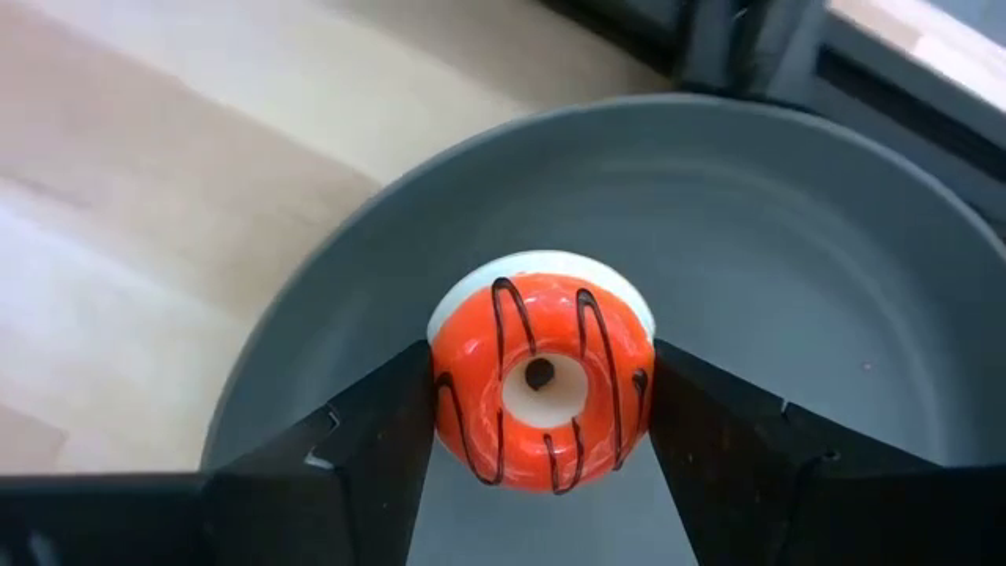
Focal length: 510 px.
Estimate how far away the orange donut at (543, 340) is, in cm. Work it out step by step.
True span ≈ 4.5 cm
Edge pixels: (540, 252), (540, 489)
Span in pixels = 489 - 252 = 237 px
Depth = focal length * true span / span in pixels = 510 * 4.5 / 237 = 9.7 cm
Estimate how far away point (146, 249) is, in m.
0.119
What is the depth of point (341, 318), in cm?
11.3
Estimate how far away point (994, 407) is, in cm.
12.1
